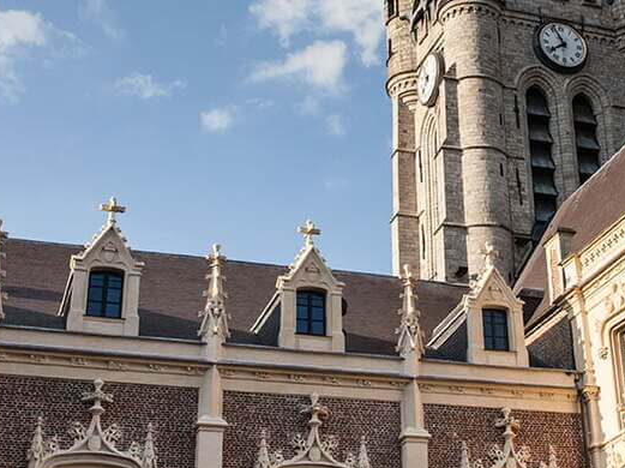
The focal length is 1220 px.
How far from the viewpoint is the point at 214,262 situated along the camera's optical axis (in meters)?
24.6

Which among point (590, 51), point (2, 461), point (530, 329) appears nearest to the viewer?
point (2, 461)

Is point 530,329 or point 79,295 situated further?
point 530,329

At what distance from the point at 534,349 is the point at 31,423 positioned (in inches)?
426

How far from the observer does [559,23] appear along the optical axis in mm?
45391

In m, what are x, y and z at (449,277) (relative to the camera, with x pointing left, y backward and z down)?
(-4.51, -40.36, 1.45)

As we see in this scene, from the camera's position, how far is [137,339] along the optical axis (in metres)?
23.2

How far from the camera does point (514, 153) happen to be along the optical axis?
42.3m

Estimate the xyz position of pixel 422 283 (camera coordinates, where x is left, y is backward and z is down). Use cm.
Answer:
(-280, -3115, 127)

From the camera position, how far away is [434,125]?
146ft

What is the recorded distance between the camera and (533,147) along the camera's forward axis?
43.4 metres

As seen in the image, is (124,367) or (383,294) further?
(383,294)

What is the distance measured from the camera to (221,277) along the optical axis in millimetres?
25550

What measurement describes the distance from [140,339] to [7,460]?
121 inches

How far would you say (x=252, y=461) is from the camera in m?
23.0

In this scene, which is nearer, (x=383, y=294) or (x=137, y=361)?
(x=137, y=361)

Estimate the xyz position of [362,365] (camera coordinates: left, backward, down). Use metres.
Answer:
(-0.99, -24.01, 2.54)

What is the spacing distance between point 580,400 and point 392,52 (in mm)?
27757

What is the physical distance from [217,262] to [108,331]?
2.58m

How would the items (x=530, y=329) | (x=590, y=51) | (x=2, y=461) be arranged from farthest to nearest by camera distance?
(x=590, y=51), (x=530, y=329), (x=2, y=461)

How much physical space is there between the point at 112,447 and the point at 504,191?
863 inches

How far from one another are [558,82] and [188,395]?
25.5m

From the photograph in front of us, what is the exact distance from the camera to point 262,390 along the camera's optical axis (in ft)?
77.2
